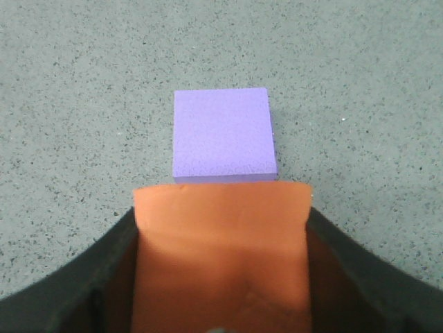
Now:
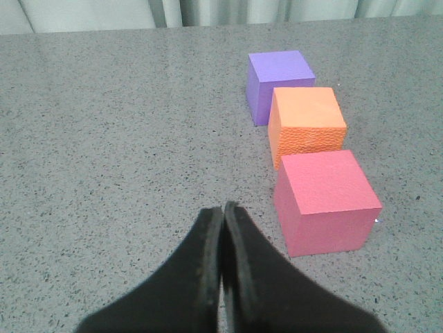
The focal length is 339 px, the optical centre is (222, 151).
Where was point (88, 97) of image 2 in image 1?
out of view
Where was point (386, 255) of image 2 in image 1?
out of view
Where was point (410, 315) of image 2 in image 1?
out of view
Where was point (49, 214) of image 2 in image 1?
out of view
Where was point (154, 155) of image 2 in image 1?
[11, 261]
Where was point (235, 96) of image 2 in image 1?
[169, 135]
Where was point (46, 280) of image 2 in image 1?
out of view
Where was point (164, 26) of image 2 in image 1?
out of view
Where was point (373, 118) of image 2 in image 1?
[380, 211]
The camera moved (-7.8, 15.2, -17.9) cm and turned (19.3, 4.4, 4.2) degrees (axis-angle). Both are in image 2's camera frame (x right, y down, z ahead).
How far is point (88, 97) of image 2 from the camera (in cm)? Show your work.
Match in image 1: out of view, so can't triangulate
Estimated depth: about 43.5 cm
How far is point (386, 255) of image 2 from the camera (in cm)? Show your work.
Match in image 1: out of view, so can't triangulate
Estimated depth: about 27.8 cm
